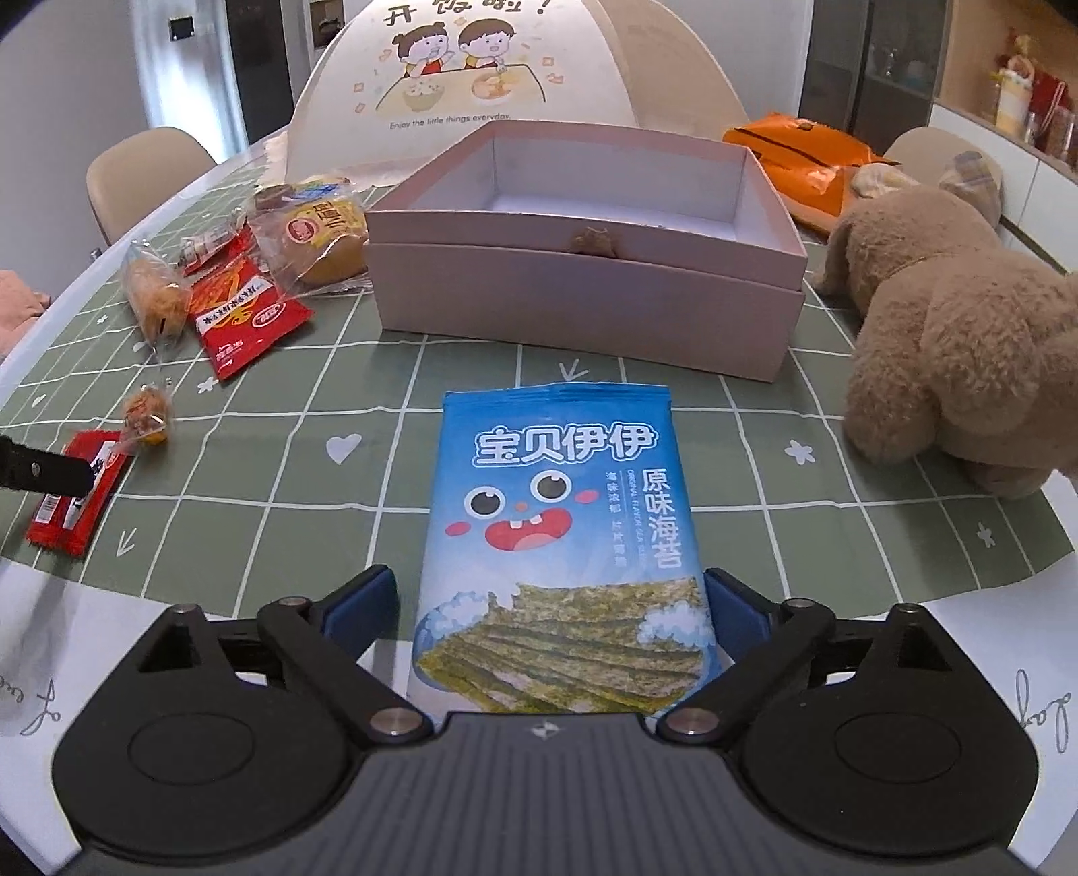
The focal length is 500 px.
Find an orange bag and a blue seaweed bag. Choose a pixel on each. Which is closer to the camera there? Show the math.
Orange bag: at (802, 156), depth ≈ 32.9 cm
Blue seaweed bag: at (563, 582), depth ≈ 14.0 cm
Comparison: 14.0 < 32.9
Closer: blue seaweed bag
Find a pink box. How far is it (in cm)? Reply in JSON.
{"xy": [473, 244], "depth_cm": 20.0}
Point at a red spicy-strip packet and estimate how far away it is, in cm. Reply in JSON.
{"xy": [241, 315], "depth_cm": 24.6}
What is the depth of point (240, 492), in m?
0.178
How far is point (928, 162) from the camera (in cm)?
76.3
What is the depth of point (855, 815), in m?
0.034
